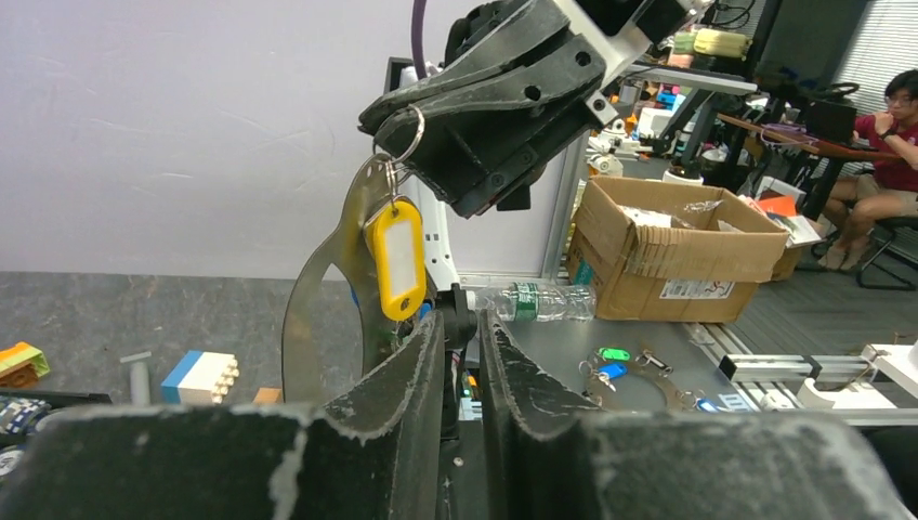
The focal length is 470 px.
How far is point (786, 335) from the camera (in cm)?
237.0
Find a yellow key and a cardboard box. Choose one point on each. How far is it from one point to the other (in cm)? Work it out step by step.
Yellow key: at (393, 228), depth ≈ 16.9 cm
Cardboard box: at (670, 273), depth ≈ 74.4 cm
Offset in the image plane ≈ 35.3 cm
Depth offset = 74.4 − 16.9 = 57.5 cm
Total distance = √(offset in the image plane² + depth offset²) = √(35.3² + 57.5²) = 67.5 cm
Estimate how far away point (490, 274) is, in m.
0.906
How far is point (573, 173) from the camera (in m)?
0.828
